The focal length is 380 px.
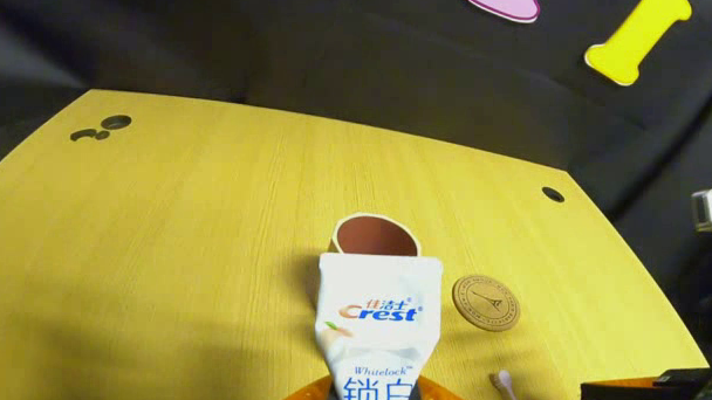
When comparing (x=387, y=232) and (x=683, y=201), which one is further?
(x=683, y=201)

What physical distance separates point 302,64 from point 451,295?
476 millimetres

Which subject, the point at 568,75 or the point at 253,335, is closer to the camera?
the point at 253,335

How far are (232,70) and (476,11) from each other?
0.42 metres

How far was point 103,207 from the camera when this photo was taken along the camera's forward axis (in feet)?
1.24

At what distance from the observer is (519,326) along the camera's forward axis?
390 millimetres

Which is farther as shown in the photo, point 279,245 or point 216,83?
point 216,83

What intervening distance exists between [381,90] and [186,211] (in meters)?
0.41

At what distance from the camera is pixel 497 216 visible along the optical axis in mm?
585

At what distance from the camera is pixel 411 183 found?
59.9 cm

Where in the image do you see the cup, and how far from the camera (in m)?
(374, 234), 0.347 m

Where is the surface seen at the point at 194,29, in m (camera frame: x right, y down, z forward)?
(-0.269, -0.322, 0.523)

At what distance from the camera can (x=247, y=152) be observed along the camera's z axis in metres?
0.55

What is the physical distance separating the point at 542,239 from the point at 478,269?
0.608 ft

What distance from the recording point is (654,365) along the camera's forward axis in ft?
1.21

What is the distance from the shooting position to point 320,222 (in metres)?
0.46

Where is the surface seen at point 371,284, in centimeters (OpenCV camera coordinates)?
(0.6, 3.6, 13.6)

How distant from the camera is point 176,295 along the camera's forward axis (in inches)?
12.49
